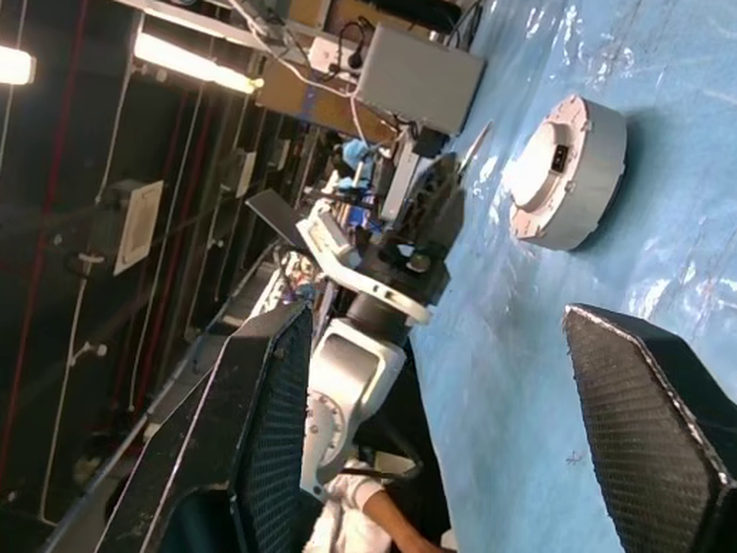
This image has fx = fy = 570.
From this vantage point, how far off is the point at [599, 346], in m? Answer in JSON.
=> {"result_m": 0.091}
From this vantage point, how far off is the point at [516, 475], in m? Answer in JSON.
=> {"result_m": 0.313}
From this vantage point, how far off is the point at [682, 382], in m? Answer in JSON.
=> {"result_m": 0.071}
